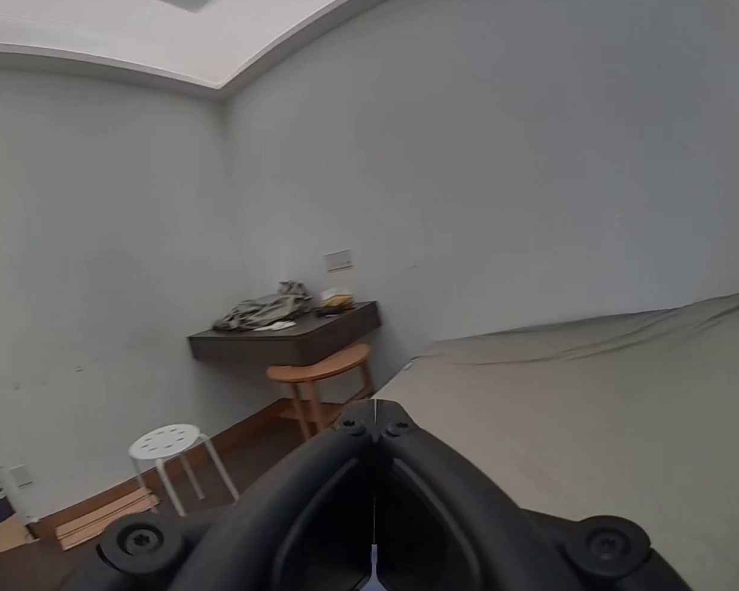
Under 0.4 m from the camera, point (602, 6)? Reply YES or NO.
NO
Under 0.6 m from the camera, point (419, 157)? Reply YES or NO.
NO
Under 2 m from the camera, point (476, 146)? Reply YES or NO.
YES
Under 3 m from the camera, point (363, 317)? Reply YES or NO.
YES
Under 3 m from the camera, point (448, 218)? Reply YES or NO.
YES
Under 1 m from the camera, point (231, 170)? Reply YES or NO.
NO
